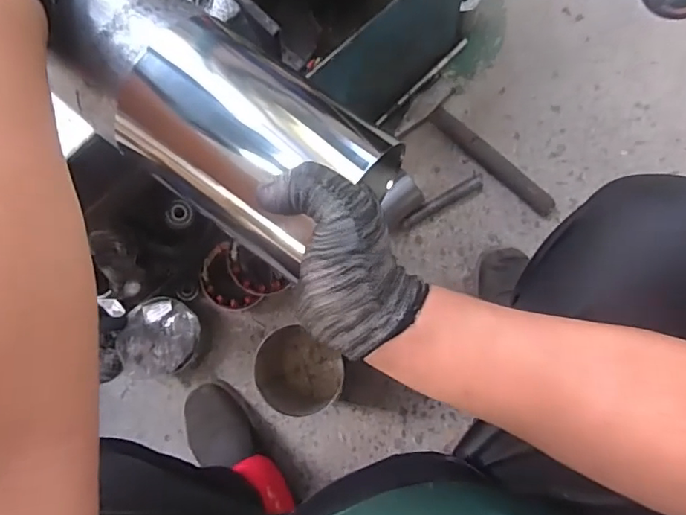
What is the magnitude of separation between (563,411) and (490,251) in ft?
1.700

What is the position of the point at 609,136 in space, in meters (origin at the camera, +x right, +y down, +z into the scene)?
(0.422, -0.191, 0.839)

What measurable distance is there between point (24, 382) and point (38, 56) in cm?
19.4

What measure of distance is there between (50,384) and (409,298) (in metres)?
0.181

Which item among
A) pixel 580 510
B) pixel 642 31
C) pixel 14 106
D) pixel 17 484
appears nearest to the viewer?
pixel 17 484

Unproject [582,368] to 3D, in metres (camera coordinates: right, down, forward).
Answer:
(0.132, 0.061, 0.291)

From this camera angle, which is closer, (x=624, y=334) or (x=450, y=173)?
(x=624, y=334)

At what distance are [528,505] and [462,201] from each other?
1.833 feet

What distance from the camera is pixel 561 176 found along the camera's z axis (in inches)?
32.86

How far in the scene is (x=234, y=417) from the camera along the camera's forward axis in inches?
32.42

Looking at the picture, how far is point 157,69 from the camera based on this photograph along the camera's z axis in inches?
13.47

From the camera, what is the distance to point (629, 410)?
11.13 inches

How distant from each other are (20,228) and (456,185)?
2.314ft

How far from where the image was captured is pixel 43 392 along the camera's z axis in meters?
0.213

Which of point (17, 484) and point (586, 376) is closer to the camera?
point (17, 484)

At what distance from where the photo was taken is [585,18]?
0.853 meters

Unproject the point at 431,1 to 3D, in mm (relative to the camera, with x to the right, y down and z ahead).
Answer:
(118, -341, 706)

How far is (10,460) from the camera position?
0.192 meters

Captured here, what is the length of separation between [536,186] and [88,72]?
66.7 centimetres

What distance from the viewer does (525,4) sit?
2.862ft

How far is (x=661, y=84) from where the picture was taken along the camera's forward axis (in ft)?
2.725

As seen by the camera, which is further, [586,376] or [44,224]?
[586,376]

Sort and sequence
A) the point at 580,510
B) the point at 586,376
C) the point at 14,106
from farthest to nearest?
the point at 580,510 → the point at 586,376 → the point at 14,106
